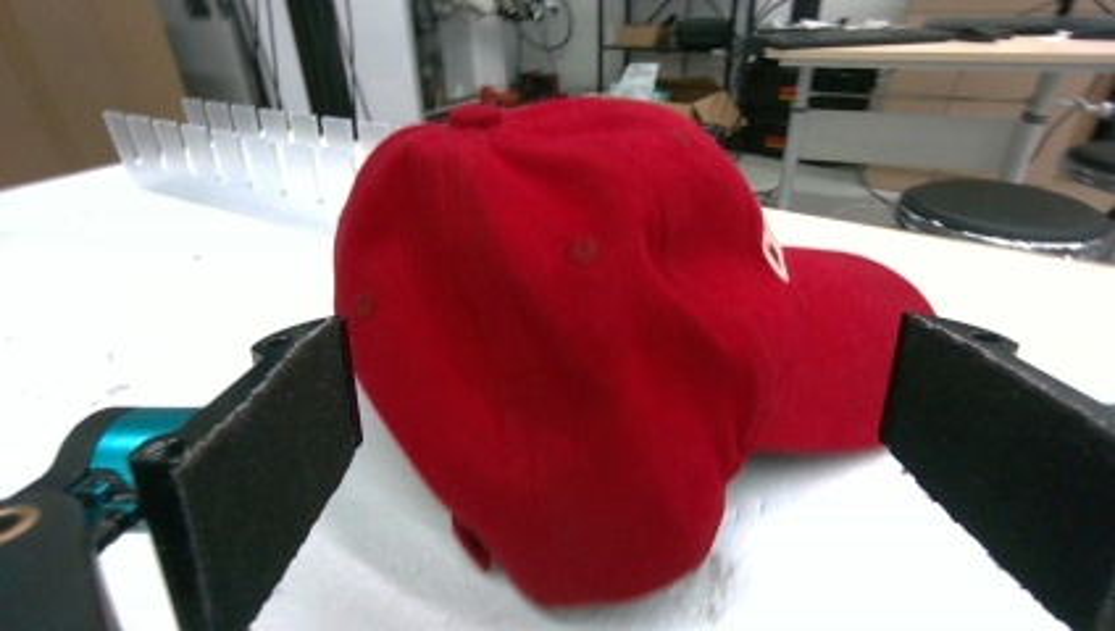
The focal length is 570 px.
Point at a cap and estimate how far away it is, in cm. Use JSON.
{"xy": [566, 345], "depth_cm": 14.0}
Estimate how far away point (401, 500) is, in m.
0.196
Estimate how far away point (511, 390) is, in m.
0.148
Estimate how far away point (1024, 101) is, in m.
1.756
